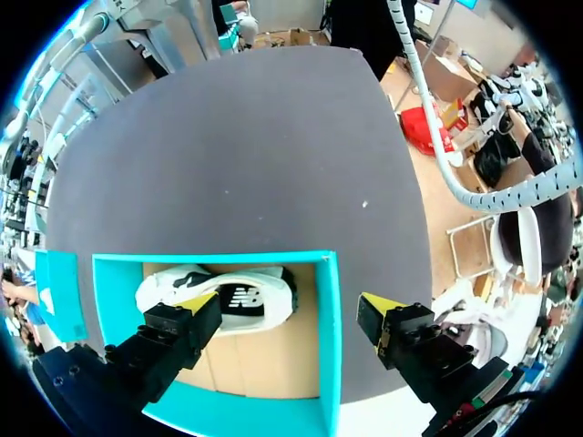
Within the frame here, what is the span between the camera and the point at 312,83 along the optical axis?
15.40 inches

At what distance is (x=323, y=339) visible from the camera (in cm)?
24.6

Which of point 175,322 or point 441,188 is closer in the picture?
point 175,322

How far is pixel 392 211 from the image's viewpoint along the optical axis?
0.327 metres

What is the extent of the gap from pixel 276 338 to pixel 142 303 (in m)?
0.244

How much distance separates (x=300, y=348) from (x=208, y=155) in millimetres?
414

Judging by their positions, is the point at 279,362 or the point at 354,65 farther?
the point at 354,65

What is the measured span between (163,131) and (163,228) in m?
0.264

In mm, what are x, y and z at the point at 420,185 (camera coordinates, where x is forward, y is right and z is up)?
(1136, 934, 271)

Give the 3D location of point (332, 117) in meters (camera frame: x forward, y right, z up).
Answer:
(0.368, 0.093, 0.229)

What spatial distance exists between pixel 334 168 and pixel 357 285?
0.706 feet

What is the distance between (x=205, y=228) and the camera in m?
0.332

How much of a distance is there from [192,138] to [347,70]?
1.494 feet

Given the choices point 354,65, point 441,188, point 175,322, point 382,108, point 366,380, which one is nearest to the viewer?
point 175,322

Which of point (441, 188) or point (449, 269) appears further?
point (441, 188)

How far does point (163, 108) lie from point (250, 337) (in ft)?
2.056

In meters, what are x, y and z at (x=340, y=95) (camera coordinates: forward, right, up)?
(0.382, 0.122, 0.310)

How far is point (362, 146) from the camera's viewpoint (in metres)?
0.353

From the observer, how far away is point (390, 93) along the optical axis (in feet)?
4.280

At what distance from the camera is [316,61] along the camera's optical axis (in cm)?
41.2

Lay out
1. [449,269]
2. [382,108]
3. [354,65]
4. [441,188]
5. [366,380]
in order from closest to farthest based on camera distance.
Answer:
1. [366,380]
2. [382,108]
3. [354,65]
4. [449,269]
5. [441,188]

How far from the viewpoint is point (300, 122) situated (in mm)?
367

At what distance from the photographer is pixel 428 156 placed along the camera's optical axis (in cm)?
117.6
